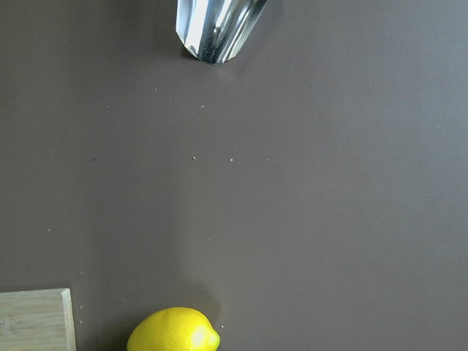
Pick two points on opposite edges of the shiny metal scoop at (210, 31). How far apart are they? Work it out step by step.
Actual span ~ 7.5 cm
Endpoints: (176, 31), (251, 31)
Apparent span = 251 - 176 = 75 px
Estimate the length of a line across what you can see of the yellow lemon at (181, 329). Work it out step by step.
Actual span ~ 7.9 cm
Endpoints: (134, 329), (214, 329)
Apparent span = 214 - 134 = 80 px
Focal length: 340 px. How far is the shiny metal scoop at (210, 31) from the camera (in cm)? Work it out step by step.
Depth = focal length * actual span / apparent span = 340 * 7.5 / 75 = 34.0 cm
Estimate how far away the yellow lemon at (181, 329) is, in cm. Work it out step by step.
Depth = focal length * actual span / apparent span = 340 * 7.9 / 80 = 33.6 cm
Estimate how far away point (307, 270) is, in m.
0.362
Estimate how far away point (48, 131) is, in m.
0.361
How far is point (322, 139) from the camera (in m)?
0.360
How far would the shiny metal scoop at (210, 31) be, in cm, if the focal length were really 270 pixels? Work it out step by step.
Depth = focal length * actual span / apparent span = 270 * 7.5 / 75 = 27.0 cm
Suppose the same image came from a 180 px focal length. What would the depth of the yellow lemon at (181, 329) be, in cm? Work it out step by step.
Depth = focal length * actual span / apparent span = 180 * 7.9 / 80 = 17.8 cm
